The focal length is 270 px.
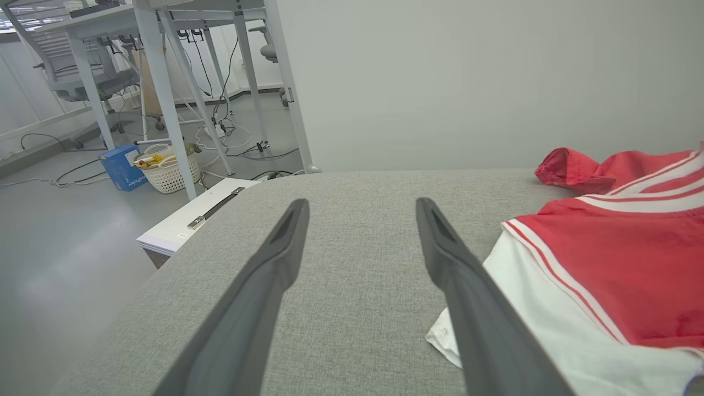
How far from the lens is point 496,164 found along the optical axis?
0.613 meters

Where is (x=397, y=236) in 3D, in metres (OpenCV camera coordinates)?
(0.049, 0.050, 0.285)

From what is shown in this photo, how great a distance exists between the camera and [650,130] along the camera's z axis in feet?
1.647

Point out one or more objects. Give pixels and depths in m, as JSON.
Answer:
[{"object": "blue box", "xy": [122, 168], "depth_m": 1.295}, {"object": "basket", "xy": [170, 170], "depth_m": 1.201}]

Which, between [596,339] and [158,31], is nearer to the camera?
[596,339]

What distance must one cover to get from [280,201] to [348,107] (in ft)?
1.082

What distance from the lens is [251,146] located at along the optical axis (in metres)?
1.683

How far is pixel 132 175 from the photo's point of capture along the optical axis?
4.374 ft

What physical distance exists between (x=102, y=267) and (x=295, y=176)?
2.929ft

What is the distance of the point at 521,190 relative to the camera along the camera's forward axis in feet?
1.090

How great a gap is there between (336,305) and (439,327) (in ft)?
0.276

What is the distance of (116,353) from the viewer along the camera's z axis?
22.5 cm

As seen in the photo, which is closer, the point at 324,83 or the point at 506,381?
the point at 506,381

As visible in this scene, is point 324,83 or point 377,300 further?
point 324,83

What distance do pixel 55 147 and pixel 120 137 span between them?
20.71 inches

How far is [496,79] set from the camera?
52.2cm

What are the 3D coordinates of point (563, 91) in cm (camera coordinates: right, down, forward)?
(41.1, -18.9, 50.6)

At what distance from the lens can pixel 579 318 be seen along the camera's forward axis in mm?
185
